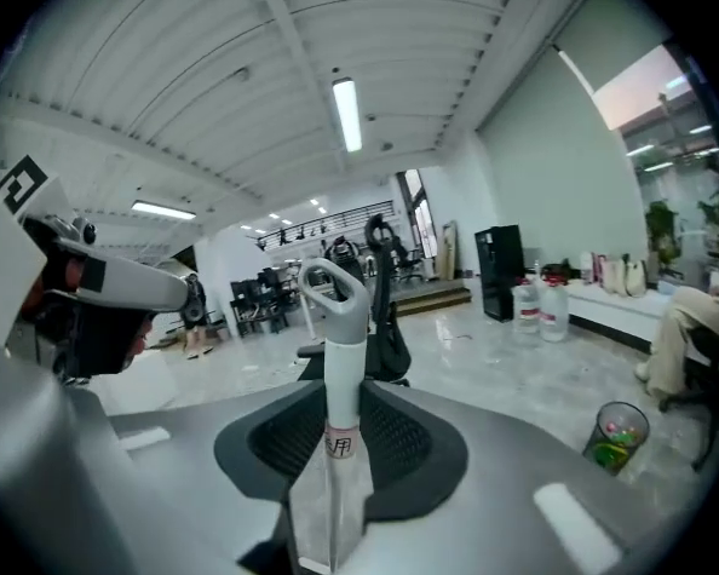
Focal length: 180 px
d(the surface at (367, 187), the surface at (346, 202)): 1.16 metres.
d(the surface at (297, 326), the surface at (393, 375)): 3.28 metres.
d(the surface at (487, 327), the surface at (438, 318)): 0.74 metres.
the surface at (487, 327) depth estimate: 1.88 metres.
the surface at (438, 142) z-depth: 2.81 metres.
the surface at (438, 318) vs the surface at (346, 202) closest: The surface at (438, 318).
